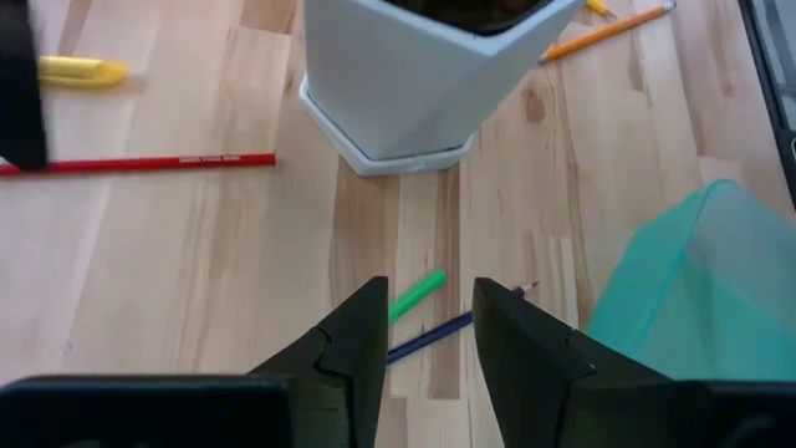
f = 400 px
Would a block dropped immediately to the image-left of the yellow pen at (70, 72) crowd the space between the yellow pen at (70, 72) and the red pencil at (228, 161)?
no
If this photo were printed on thin paper and held up to a light, would the green pen at (435, 279) look to the right or left of the yellow pen at (70, 72) when seen from the back?
left
Going left to right through the image, is the red pencil at (228, 161) the first of the red pencil at (228, 161) and the dark pencil at (435, 335) you would count?
yes
